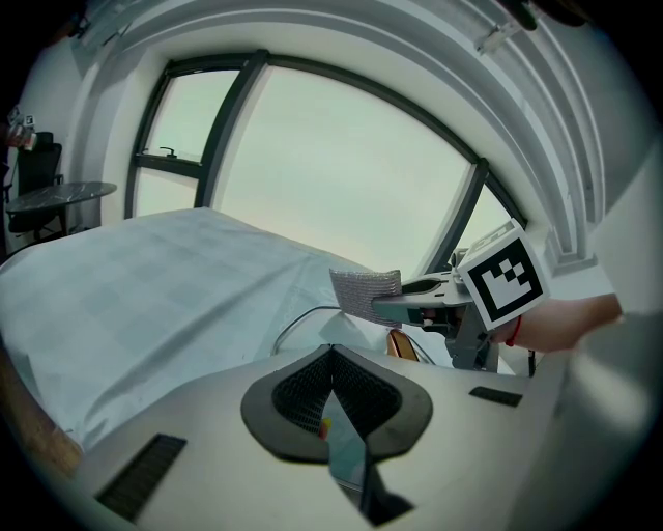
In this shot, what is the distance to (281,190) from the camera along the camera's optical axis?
2.955 ft

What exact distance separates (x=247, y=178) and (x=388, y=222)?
965 mm

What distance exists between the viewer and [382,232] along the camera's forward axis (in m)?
1.01

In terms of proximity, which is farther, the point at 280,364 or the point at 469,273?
the point at 469,273

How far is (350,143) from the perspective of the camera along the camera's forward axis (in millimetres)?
804

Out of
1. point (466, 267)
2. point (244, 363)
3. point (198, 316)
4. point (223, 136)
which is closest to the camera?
point (466, 267)

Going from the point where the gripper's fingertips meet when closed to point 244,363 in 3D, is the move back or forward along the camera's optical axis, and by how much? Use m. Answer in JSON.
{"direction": "forward", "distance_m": 0.040}

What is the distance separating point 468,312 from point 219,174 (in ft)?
4.19

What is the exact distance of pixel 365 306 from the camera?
0.23 meters

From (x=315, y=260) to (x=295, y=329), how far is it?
0.33m

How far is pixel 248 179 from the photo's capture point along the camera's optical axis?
868 millimetres

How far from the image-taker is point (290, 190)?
902mm

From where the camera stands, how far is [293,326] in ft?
0.78

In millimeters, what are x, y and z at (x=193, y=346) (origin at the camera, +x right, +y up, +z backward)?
(-154, -94, -134)

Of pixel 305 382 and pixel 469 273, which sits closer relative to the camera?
pixel 305 382

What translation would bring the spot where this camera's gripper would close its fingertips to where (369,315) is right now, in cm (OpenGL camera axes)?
(5.5, -2.6, -12.3)

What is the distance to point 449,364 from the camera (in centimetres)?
27.6

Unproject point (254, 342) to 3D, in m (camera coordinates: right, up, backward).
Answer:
(-0.096, -0.102, -0.181)

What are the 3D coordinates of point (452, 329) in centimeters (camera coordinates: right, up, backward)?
(13.9, -7.3, -14.3)

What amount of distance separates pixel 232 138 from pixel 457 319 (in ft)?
4.29

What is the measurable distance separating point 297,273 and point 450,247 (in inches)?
43.32

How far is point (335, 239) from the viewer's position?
1021 millimetres

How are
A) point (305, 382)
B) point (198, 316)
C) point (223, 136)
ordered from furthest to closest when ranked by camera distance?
point (223, 136), point (198, 316), point (305, 382)

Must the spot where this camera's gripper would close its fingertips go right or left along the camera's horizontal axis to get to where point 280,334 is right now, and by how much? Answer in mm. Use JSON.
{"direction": "left", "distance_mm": 77}

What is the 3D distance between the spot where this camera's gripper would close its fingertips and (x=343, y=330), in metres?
0.18

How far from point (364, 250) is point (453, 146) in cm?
101.2

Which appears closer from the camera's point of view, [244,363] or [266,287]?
[244,363]
